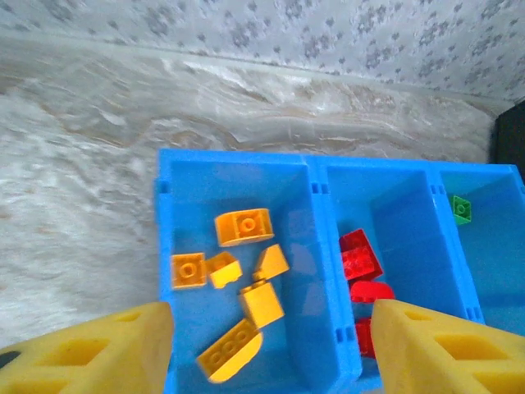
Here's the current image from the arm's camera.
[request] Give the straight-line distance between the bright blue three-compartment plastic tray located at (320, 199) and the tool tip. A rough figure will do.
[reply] The gap is 23 centimetres.
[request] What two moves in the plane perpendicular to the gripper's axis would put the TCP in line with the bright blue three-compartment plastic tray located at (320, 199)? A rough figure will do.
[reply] Move the gripper 5 centimetres to the right and 7 centimetres down.
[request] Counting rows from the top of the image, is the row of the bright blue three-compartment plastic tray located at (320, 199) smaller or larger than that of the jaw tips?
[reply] The row number is smaller for the bright blue three-compartment plastic tray located at (320, 199).
